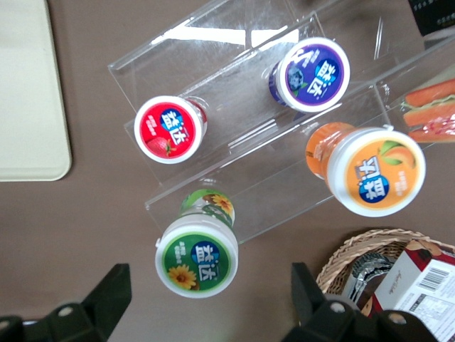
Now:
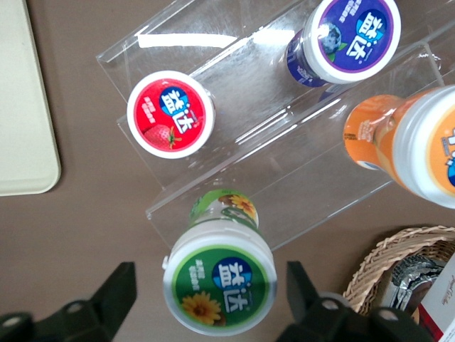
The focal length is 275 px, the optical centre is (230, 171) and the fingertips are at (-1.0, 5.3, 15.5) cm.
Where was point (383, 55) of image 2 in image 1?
[336, 93]
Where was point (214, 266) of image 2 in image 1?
[192, 247]
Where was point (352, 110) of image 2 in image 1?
[314, 133]
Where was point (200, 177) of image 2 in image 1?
[190, 178]
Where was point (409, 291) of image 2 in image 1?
[364, 282]
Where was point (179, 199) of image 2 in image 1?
[172, 195]
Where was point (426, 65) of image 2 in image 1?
[374, 100]
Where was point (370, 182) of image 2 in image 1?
[327, 190]
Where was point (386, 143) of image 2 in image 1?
[324, 165]
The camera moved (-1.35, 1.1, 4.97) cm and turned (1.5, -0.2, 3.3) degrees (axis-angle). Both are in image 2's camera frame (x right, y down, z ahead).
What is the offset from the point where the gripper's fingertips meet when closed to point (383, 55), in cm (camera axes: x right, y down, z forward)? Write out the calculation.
Same point in image 1: (336, 93)
Lens distortion: small
Without the rotation = (336, 93) rotated by (-1.5, 0.2, -3.3) degrees = (332, 95)
Disparity in x = 332 - 383 = -51 px
Pixels from centre = 332 - 230 = 102 px
Depth = (focal length * move right - pixels from centre * move ahead) / disparity = (275 * (-1.35) - 102 * 4.97) / (-51) = (-371.25 - 506.94) / (-51) = -878.19 / (-51) = 17.2 cm
Right of the camera ≈ 9.7 cm
Down from the camera ≈ -7.4 cm
Offset = (right, down, depth) - fingertips = (9.7, -7.4, 17.2) - (-1.0, 5.3, 15.5) = (10.7, -12.7, 1.7) cm
Would closing now pinch that exact spot? no
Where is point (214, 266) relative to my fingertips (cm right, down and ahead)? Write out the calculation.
Same point in image 1: (192, 247)
Lens distortion: small
Without the rotation = (192, 247) rotated by (-1.5, 0.2, -3.3) degrees = (197, 257)
Disparity in x = 197 - 214 = -17 px
Pixels from centre = 197 - 230 = -33 px
Depth = (focal length * move right - pixels from centre * move ahead) / disparity = (275 * (-1.35) - (-33) * 4.97) / (-17) = (-371.25 - (-164.01)) / (-17) = -207.24 / (-17) = 12.2 cm
Right of the camera = (x - centre x) * depth / focal length = (214 - 230) * 12.2 / 275 = -0.7 cm
Down from the camera = (y - centre y) * depth / focal length = (266 - 171) * 12.2 / 275 = 4.2 cm
Offset = (right, down, depth) - fingertips = (-0.7, 4.2, 12.2) - (-1.0, 5.3, 15.5) = (0.3, -1.1, -3.3) cm
Would closing now pinch that exact spot? maybe
